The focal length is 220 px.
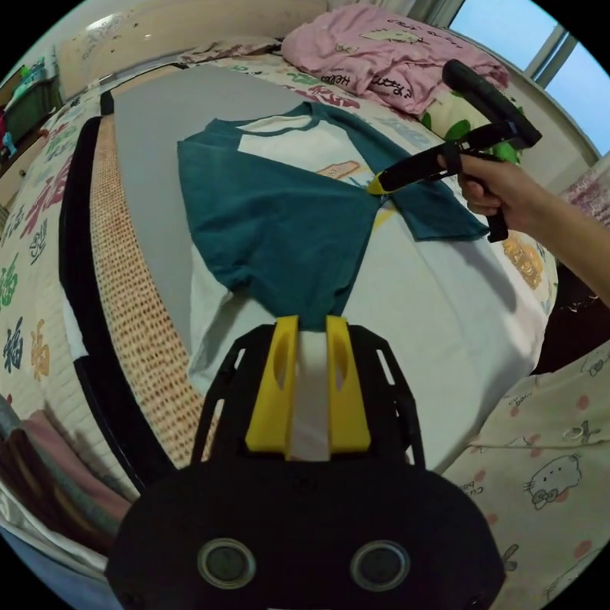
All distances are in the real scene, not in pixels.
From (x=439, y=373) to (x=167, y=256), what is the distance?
419 mm

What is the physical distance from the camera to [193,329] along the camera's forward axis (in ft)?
0.780

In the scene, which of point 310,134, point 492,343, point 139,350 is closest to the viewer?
point 139,350

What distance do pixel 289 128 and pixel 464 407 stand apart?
2.152ft

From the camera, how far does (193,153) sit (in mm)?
322

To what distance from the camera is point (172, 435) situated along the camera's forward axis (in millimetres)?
193

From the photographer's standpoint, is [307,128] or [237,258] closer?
[237,258]

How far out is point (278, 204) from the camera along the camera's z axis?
0.308 metres

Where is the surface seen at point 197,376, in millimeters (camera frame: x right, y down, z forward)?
(-113, 74, 203)

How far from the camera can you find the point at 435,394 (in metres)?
0.251

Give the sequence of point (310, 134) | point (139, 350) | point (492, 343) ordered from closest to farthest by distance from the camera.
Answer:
point (139, 350), point (492, 343), point (310, 134)

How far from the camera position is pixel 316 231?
0.308 m

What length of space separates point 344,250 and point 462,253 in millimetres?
276

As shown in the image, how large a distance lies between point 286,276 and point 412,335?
18.9 cm

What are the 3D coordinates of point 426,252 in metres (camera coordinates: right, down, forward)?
(0.213, -0.095, 0.341)

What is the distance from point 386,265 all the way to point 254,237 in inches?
7.69

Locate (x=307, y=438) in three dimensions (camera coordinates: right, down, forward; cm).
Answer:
(0.2, 14.2, 20.4)

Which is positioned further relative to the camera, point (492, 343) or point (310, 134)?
point (310, 134)

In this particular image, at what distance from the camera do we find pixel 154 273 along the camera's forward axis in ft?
0.826

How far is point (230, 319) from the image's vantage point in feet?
0.811

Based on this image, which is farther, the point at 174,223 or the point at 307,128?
the point at 307,128

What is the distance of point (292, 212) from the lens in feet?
1.023

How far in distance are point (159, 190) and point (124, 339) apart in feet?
0.853
